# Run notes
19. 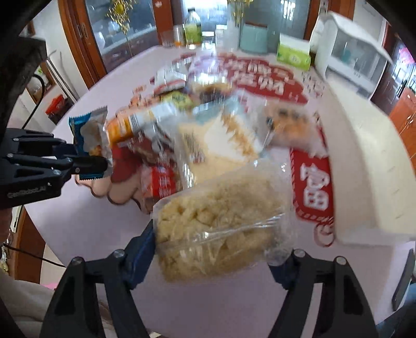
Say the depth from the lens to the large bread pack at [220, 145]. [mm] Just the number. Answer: 185
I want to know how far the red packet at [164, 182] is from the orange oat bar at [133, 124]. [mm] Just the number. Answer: 114
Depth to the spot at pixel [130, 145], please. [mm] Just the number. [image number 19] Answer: 201
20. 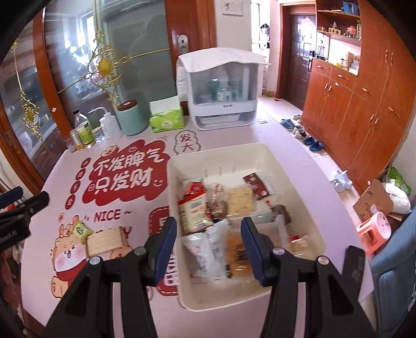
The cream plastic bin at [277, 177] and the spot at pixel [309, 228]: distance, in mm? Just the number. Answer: 142
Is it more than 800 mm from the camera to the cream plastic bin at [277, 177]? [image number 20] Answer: No.
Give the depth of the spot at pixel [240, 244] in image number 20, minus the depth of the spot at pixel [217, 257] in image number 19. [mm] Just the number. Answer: 143
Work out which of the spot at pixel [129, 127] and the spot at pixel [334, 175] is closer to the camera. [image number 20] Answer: spot at pixel [129, 127]
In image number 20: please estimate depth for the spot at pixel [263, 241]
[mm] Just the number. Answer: 86
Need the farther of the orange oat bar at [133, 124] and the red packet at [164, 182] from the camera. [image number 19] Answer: orange oat bar
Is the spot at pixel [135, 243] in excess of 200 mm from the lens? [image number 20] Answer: Yes.
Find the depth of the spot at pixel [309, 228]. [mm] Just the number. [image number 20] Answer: 236
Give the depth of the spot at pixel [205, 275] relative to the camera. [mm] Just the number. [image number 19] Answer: 79
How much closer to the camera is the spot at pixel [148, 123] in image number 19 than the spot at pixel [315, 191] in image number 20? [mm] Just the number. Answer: 160
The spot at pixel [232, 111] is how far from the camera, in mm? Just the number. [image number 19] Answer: 212
